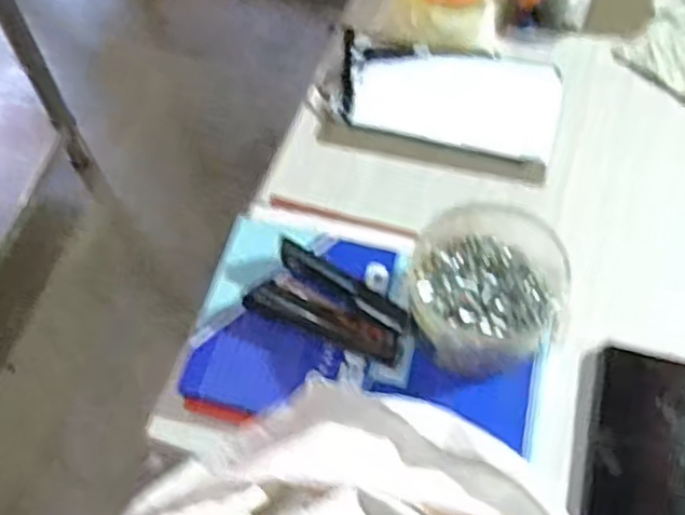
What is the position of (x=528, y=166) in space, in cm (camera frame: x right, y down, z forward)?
(17.8, -8.7, 72.4)

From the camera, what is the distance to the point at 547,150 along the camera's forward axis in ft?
2.414

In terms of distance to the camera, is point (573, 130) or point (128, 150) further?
point (128, 150)

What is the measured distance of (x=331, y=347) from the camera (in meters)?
0.610

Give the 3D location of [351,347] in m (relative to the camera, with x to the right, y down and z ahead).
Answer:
(0.007, 0.072, 0.607)

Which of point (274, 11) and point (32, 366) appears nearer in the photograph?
point (32, 366)

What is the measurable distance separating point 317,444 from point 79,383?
128.6cm

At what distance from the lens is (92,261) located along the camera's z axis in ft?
5.732

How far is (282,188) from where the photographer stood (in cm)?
71.3

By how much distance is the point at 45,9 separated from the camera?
2.118 meters

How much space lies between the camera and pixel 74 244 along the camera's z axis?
175.4 centimetres

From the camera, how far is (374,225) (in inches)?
27.58

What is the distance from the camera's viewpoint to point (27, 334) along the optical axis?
1633mm

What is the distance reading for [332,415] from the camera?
51.2cm

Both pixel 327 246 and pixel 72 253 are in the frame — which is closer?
pixel 327 246

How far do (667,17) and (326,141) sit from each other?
403 mm

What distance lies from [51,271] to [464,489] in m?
1.460

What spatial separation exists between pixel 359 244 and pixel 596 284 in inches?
8.30

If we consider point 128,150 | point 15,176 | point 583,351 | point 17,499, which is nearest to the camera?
point 583,351

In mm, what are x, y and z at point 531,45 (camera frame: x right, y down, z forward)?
(205, -230, 819)

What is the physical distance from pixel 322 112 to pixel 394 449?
0.385 meters

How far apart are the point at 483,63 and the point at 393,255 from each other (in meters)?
0.267

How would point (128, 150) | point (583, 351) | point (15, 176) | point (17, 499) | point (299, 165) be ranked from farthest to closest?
point (128, 150) > point (15, 176) > point (17, 499) > point (299, 165) > point (583, 351)
